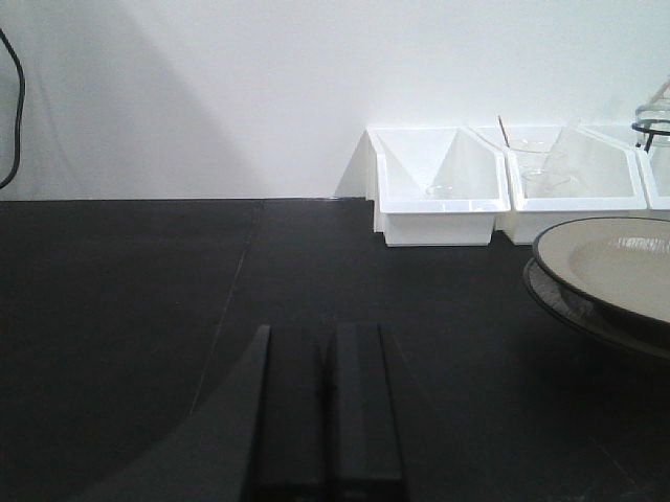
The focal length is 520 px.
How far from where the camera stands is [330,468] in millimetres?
75

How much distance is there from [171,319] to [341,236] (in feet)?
0.862

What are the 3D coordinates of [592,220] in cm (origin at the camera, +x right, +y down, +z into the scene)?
(26.8, -0.9, 52.1)

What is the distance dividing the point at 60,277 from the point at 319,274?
294 millimetres

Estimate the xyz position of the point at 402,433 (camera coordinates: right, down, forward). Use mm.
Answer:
(12, 32, 80)

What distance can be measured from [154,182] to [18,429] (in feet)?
1.713

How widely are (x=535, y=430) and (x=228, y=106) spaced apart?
0.619 metres

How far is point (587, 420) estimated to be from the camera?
36.8cm

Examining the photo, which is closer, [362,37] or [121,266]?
[121,266]

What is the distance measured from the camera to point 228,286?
22.07 inches

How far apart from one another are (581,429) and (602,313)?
0.271ft

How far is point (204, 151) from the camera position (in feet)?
2.681

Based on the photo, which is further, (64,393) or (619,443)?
(64,393)

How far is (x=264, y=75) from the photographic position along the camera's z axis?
777 mm

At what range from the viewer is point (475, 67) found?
77.4cm

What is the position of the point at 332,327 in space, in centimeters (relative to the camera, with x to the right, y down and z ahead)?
(0.6, 9.3, 48.1)

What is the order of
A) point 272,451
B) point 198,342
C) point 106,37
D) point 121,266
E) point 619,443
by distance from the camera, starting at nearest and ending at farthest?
point 272,451 → point 619,443 → point 198,342 → point 121,266 → point 106,37

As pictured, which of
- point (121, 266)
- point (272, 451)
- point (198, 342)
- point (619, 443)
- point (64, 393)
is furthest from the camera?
point (121, 266)

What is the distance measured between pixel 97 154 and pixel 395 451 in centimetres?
84.3

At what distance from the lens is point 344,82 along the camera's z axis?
78.0cm

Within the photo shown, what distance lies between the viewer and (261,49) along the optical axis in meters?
0.764

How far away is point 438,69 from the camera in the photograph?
0.775m
